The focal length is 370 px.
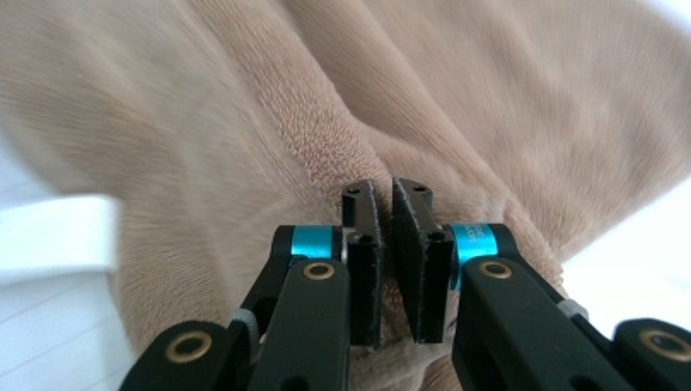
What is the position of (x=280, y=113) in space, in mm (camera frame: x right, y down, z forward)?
(-22, -28, 128)

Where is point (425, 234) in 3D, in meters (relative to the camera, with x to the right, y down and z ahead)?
(0.017, 0.008, 0.078)

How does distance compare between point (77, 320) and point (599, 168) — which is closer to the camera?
point (77, 320)

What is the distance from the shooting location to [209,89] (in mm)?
148

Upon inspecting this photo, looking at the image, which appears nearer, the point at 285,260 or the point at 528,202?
the point at 285,260

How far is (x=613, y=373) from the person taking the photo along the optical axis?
1.84 inches

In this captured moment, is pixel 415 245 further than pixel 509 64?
No

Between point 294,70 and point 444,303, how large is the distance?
98 millimetres

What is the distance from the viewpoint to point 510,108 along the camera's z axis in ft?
0.621

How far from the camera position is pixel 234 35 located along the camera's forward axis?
14.4 cm

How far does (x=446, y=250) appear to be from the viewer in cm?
7.7

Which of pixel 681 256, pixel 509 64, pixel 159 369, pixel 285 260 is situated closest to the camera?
pixel 159 369

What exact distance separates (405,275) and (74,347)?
0.128m

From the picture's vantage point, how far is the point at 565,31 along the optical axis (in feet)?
0.702

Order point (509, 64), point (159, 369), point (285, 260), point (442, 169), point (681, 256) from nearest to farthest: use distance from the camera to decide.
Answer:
point (159, 369)
point (285, 260)
point (442, 169)
point (681, 256)
point (509, 64)

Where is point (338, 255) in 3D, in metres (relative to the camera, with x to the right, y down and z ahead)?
(-0.001, 0.013, 0.082)

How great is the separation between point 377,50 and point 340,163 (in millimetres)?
80

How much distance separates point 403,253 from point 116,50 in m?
0.167

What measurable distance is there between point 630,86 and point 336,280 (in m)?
0.210

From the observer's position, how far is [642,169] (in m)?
0.175

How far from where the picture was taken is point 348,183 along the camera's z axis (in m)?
0.115

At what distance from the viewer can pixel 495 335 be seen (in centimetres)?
5.7
